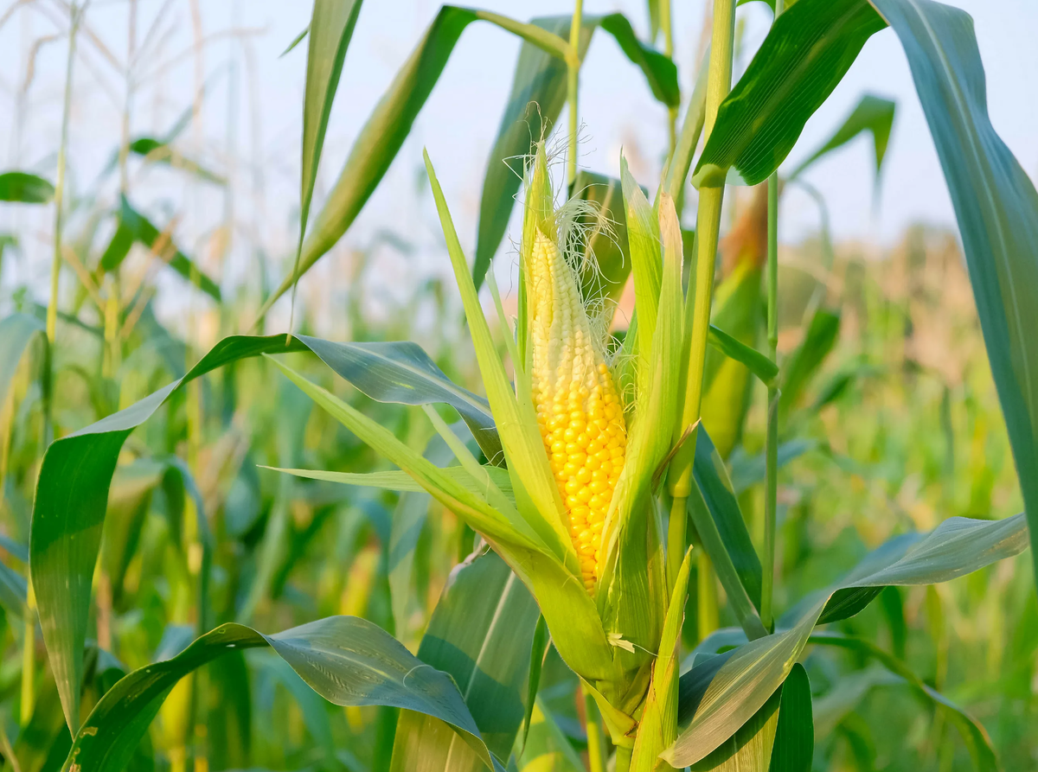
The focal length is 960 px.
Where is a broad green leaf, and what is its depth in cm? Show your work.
Pixel: (94, 472)
Edges: (32, 578), (409, 347)
Size in the image = √((409 - 32)² + (578 - 347)²) = 442 px
True size ≈ 22.6 cm
Depth = focal length · true size / size in the image = 960 · 22.6 / 442 = 49.1 cm
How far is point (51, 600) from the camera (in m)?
0.492
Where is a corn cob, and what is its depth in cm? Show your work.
Pixel: (575, 402)
Edges: (547, 237), (593, 589)
Size in the image = √((593 - 547)² + (589 - 237)²) = 355 px
True size ≈ 14.6 cm
Depth = focal length · true size / size in the image = 960 · 14.6 / 355 = 39.5 cm
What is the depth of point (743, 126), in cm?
39.0
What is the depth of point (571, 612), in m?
0.377
